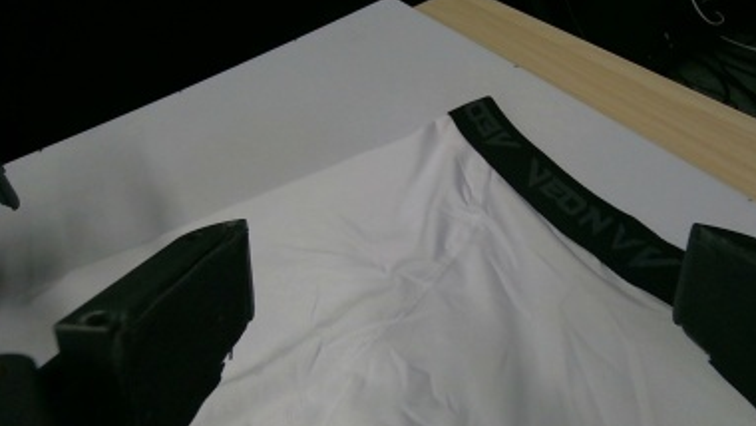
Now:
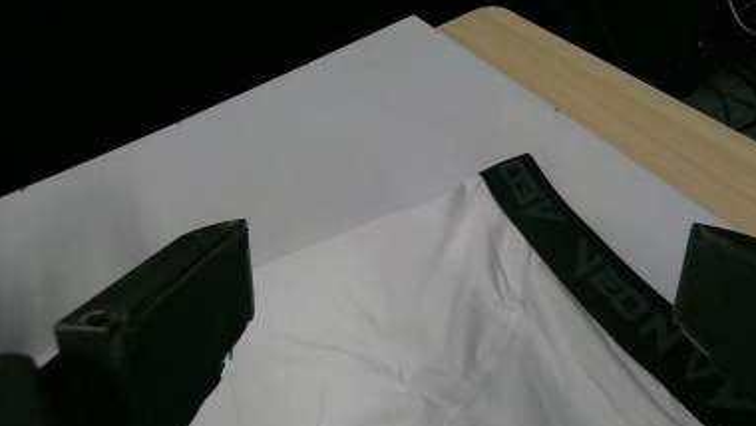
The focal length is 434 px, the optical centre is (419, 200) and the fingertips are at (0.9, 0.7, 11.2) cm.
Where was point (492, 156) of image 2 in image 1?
[458, 100]
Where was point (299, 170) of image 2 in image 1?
[289, 123]
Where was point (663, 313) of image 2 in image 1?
[598, 208]
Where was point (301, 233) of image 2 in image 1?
[293, 170]
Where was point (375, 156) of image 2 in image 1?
[357, 107]
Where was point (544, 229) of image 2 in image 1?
[502, 154]
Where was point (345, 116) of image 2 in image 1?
[330, 78]
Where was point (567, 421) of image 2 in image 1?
[518, 286]
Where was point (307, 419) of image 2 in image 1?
[305, 302]
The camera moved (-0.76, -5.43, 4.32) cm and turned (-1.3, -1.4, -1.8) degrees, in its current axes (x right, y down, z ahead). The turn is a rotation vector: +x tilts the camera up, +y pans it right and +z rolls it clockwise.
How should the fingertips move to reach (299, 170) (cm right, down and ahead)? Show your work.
Match in image 1: (289, 123)
Lens distortion: small
Without the rotation = (289, 123) rotated by (1.3, 1.4, 1.8) degrees = (303, 109)
Disparity in y = 109 - 170 = -61 px
Pixels from centre = 109 - 200 = -91 px
Depth = (focal length × move down - pixels from centre × move ahead) / disparity = (434 × (-5.43) - (-91) × 4.32) / (-61) = (-2356.62 - (-393.12)) / (-61) = -1963.5 / (-61) = 32.2 cm
Right of the camera = (x - centre x) × depth / focal length = (299 - 419) × 32.2 / 434 = -8.9 cm
Down from the camera = (y - centre y) × depth / focal length = (170 - 200) × 32.2 / 434 = -2.2 cm
From the fingertips = (right, down, depth) - fingertips = (-8.9, -2.2, 32.2) - (0.9, 0.7, 11.2) = (-9.8, -2.9, 21.0) cm
If I closed now, would that point be between the fingertips? no
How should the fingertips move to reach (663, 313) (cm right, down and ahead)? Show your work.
Match in image 1: (598, 208)
Lens distortion: small
Without the rotation = (598, 208) rotated by (1.3, 1.4, 1.8) degrees = (610, 204)
Disparity in y = 204 - 313 = -109 px
Pixels from centre = 204 - 200 = 4 px
Depth = (focal length × move down - pixels from centre × move ahead) / disparity = (434 × (-5.43) - 4 × 4.32) / (-109) = (-2356.62 - 17.28) / (-109) = -2373.9 / (-109) = 21.8 cm
Right of the camera = (x - centre x) × depth / focal length = (663 - 419) × 21.8 / 434 = 12.3 cm
Down from the camera = (y - centre y) × depth / focal length = (313 - 200) × 21.8 / 434 = 5.7 cm
From the fingertips = (right, down, depth) - fingertips = (12.3, 5.7, 21.8) - (0.9, 0.7, 11.2) = (11.4, 5.0, 10.6) cm
If I closed now, would that point be between the fingertips? no
